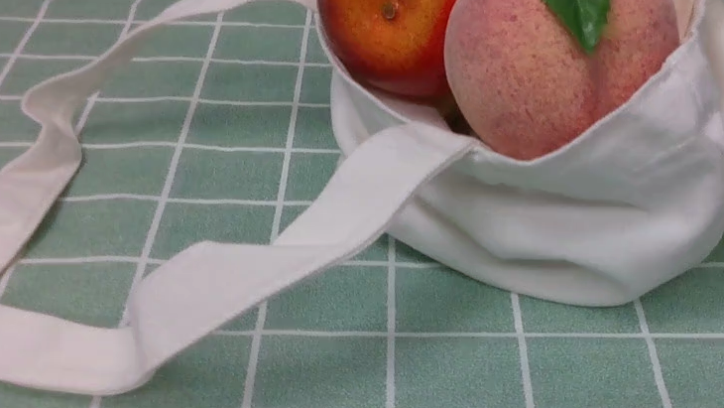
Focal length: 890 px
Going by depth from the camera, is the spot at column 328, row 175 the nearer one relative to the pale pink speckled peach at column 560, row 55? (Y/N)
N
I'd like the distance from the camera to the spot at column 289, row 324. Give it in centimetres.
Around 32.6 centimetres.
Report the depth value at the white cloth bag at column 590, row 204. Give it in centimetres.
I'd estimate 28.7 centimetres.
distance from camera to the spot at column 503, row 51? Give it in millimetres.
It's about 267 millimetres away.
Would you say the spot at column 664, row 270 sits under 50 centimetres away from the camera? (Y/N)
Y
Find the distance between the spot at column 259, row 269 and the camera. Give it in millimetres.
Its depth is about 271 millimetres.
